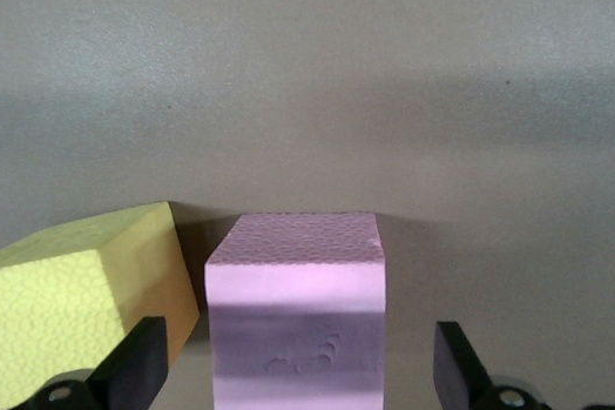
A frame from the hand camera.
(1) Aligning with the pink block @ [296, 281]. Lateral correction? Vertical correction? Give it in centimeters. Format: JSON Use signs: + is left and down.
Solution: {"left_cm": 0.1, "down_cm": -2.7}
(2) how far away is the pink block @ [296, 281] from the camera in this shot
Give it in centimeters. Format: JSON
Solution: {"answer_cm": 15.0}
